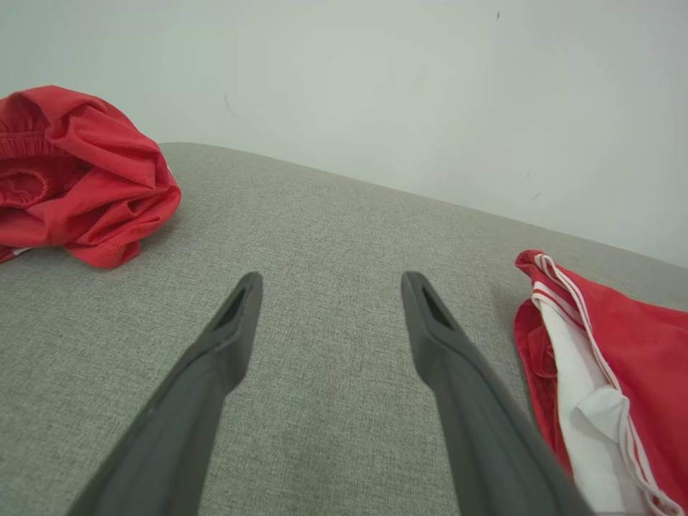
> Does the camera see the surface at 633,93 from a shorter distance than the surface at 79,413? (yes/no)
No.
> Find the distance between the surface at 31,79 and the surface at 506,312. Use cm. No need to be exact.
Approximately 83cm.
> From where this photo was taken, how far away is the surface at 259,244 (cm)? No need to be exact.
Approximately 27cm.
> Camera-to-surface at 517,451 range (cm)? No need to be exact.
Approximately 6cm.
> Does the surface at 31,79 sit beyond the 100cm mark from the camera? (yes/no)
No.
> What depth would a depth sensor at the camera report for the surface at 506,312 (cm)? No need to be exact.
Approximately 27cm.
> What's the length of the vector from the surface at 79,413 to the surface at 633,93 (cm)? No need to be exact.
Approximately 74cm.
